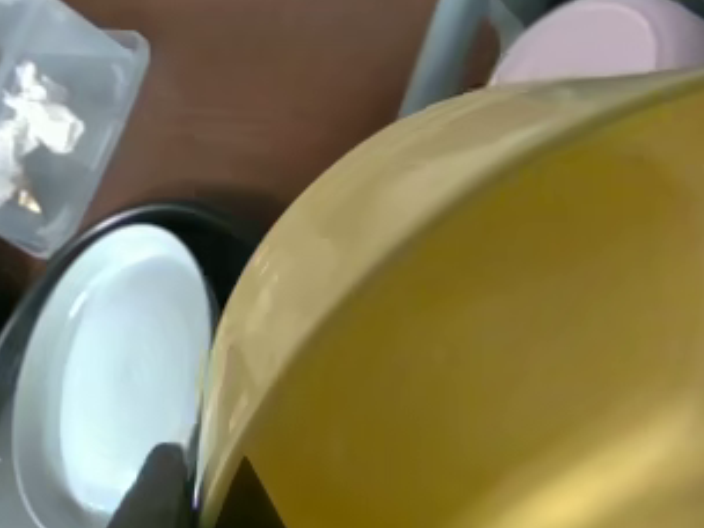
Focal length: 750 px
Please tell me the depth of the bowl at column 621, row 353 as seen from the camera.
0.144 metres
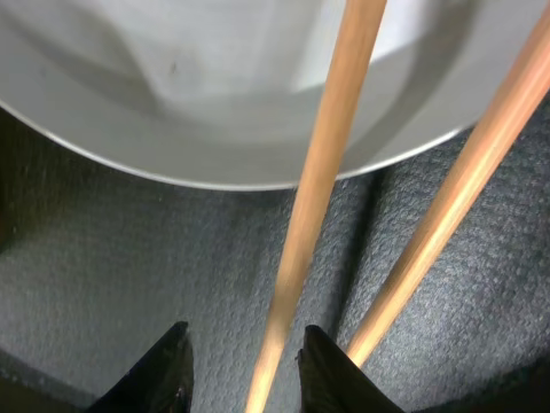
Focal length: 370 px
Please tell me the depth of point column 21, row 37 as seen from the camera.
0.097 metres
